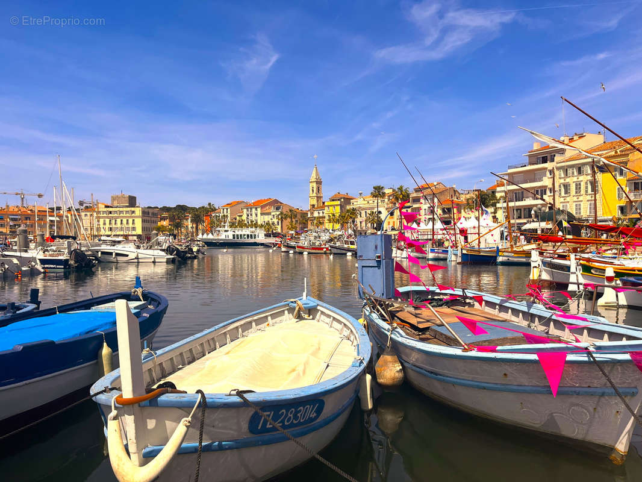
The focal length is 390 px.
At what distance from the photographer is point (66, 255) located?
50.0 meters

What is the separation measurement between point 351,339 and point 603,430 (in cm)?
568

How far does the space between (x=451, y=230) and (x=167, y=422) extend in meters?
75.7

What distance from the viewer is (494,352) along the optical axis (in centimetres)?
739

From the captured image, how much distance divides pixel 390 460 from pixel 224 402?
4.04 meters

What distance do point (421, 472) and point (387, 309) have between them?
521 centimetres

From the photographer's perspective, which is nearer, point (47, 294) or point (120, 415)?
point (120, 415)

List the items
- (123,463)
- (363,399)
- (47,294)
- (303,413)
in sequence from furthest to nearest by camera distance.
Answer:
1. (47,294)
2. (363,399)
3. (303,413)
4. (123,463)

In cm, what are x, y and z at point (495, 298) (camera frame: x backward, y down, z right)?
(-1259, 187, 567)

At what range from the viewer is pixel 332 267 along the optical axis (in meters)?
54.1

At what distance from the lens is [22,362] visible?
7602 millimetres

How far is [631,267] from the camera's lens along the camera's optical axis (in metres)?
21.3

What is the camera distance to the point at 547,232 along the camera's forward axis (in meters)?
51.7

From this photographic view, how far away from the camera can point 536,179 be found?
66500 millimetres

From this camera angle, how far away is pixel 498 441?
25.1ft

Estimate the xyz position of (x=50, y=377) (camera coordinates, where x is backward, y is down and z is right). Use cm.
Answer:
(-820, 289, -572)

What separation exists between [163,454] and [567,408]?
6567 mm

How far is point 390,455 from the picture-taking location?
7.68 meters

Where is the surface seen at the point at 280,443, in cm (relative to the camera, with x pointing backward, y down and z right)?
(-600, 313, -63)

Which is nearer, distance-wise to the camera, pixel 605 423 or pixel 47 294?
pixel 605 423

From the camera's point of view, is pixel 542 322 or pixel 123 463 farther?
pixel 542 322

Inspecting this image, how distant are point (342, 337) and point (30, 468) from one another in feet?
23.7

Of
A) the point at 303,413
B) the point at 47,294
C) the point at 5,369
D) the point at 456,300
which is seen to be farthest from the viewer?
the point at 47,294
